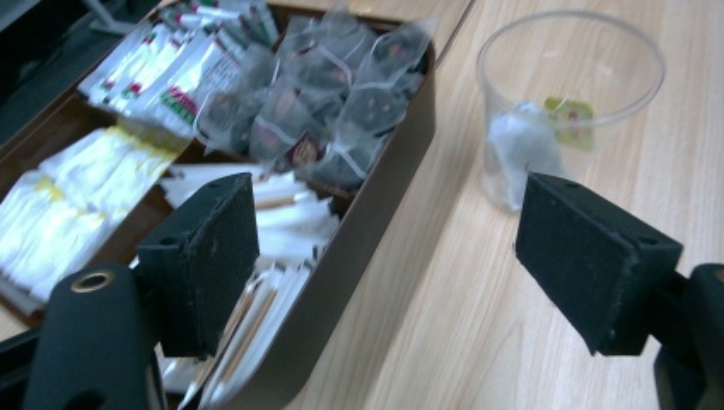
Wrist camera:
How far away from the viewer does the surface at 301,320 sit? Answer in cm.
From the viewpoint of this photo, the surface at 301,320 is 16.9cm away.
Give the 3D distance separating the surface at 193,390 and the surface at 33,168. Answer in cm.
A straight line from the surface at 193,390 to the surface at 33,168 would be 23.0cm long.
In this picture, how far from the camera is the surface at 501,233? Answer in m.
From the lens, the surface at 501,233 is about 0.221m away.
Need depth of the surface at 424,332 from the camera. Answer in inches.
The surface at 424,332 is at a depth of 7.9in.
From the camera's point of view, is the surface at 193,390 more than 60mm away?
Yes
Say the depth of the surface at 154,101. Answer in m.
The camera sees the surface at 154,101 at a depth of 0.241m.
